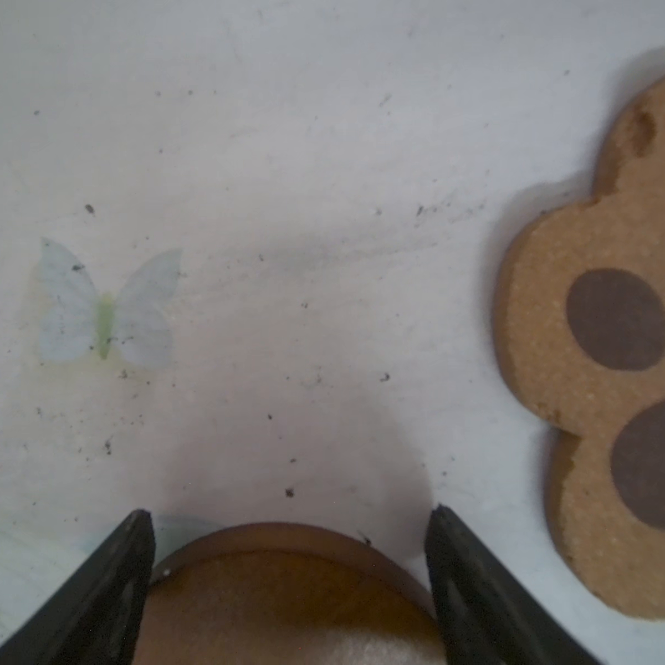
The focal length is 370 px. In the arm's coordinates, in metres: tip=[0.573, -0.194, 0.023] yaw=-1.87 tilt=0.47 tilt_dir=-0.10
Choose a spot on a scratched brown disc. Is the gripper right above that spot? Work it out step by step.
Scratched brown disc: pixel (288, 594)
Where the gripper would land: (289, 532)
Offset right in the image ≈ 0.001 m
Offset up in the image ≈ -0.012 m
Image right, in the arm's axes = (cos(yaw), sin(yaw)) = (cos(-1.87), sin(-1.87)) = (-0.295, -0.956)
Image up, in the arm's axes = (-sin(yaw), cos(yaw)) = (0.956, -0.295)
Move = offset right × image right + offset up × image up = 0.001 × (-0.295, -0.956) + (-0.012) × (0.956, -0.295) = (-0.012, 0.003) m
New position = tip + move = (0.573, -0.194) + (-0.012, 0.003) = (0.561, -0.191) m
Length of the move = √((-0.012)² + 0.003²) = 0.012 m
Lined up (within 0.02 m)? 0.012 < 0.02, so yes
